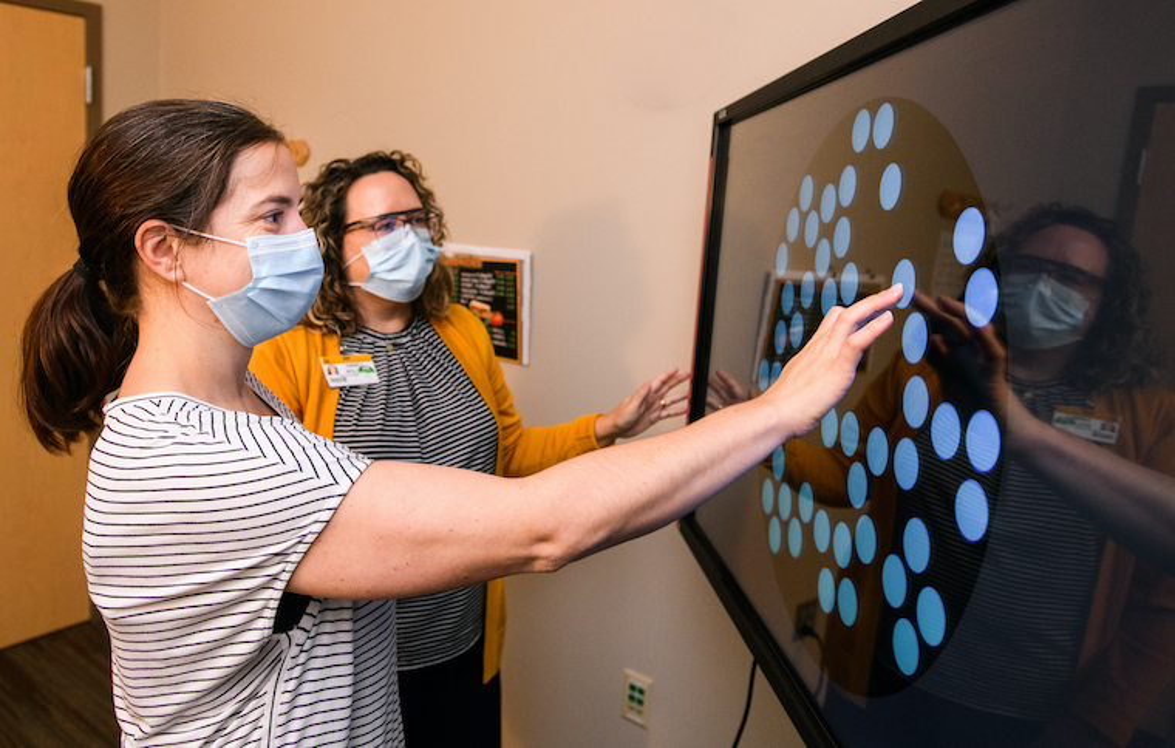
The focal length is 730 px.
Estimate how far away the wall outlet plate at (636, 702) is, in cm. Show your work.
Edges: (639, 673), (634, 724)
Physical size ≈ 13.4 cm
Apparent size = sqrt((639 - 634)^2 + (724 - 673)^2) = 51 px
Distance = focal length * physical size / apparent size = 730 * 13.4 / 51 = 191.8 cm
